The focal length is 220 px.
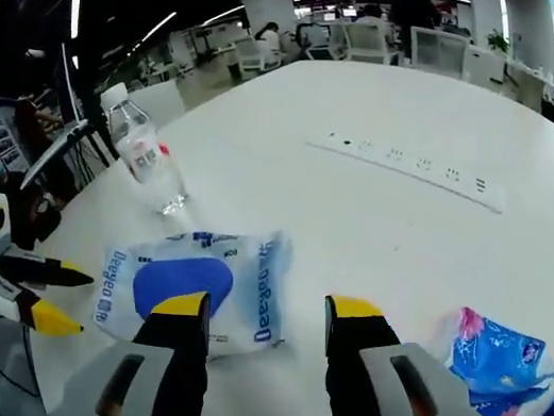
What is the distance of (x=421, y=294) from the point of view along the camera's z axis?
14.3cm

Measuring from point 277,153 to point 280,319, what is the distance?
0.24 m

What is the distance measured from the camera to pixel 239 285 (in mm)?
173

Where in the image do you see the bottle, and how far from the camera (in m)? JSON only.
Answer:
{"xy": [146, 162], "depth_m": 0.213}

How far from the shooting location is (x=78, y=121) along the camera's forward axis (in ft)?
1.23

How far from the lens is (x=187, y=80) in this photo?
4.31 meters

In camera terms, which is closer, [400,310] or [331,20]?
[400,310]

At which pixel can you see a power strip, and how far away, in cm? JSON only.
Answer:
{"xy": [414, 167], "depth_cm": 23.9}

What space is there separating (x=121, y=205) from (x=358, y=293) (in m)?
0.38

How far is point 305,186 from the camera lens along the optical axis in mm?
256

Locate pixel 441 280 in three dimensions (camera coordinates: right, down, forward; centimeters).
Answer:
(13.9, 6.2, 14.4)

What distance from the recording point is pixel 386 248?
180 mm

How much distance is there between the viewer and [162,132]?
1.743 feet

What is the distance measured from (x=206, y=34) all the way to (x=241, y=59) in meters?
2.34

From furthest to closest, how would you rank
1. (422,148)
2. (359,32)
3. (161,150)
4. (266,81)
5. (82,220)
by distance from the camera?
1. (359,32)
2. (266,81)
3. (82,220)
4. (422,148)
5. (161,150)

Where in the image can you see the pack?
(196, 289)

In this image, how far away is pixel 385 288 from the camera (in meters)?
0.15

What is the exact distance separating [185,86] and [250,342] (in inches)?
206.25

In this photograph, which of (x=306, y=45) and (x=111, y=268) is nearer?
(x=111, y=268)

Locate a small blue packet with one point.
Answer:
(499, 359)

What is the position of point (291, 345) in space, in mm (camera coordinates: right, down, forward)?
(12, 100, 142)
